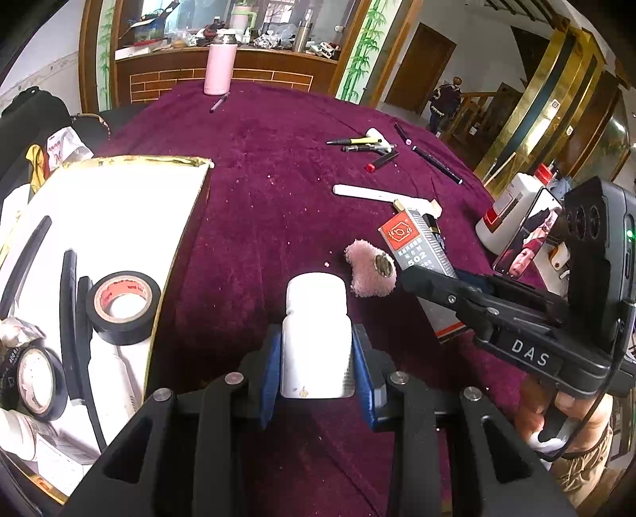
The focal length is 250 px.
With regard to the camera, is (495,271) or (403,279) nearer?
(403,279)

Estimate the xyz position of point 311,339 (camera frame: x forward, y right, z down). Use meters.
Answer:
(0.098, -0.002, 0.030)

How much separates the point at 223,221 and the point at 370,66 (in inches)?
56.04

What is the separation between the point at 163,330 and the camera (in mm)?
131

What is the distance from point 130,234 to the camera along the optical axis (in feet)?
0.60

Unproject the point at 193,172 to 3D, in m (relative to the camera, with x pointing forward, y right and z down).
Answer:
(0.218, -0.129, -0.099)

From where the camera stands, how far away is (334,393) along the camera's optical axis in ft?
0.30

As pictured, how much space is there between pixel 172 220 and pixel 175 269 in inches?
3.39

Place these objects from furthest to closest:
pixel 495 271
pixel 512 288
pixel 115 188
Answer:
1. pixel 495 271
2. pixel 115 188
3. pixel 512 288

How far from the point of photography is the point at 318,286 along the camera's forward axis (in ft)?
0.37

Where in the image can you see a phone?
(529, 235)

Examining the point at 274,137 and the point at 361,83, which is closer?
the point at 274,137

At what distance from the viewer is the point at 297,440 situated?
0.453 ft

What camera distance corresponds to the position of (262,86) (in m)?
0.55

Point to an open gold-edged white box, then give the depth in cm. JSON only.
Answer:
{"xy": [131, 207], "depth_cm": 19.9}

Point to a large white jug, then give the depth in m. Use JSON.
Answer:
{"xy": [505, 211], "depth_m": 0.308}

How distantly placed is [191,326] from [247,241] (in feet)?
0.32

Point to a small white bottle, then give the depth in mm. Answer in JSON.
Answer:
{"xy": [316, 318], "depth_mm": 103}

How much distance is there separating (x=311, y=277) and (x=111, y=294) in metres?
0.15

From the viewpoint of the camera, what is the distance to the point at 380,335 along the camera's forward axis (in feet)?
0.68

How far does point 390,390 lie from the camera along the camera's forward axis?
7.2cm
